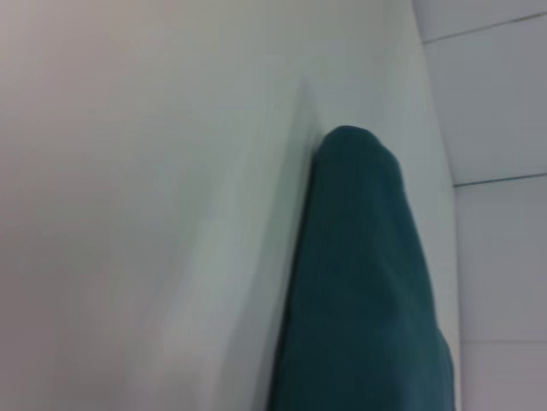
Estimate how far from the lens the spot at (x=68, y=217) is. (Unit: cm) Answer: Depth: 14.2 centimeters.
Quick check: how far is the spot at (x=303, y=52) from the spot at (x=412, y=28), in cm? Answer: The distance is about 57.6 centimeters.
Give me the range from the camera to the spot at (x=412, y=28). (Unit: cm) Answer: About 84.2 centimeters.
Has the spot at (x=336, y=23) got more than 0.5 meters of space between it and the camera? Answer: Nope.
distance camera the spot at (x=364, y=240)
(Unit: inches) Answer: Depth: 10.7 inches.
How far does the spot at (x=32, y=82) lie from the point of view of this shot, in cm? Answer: 13.7 centimeters or so.
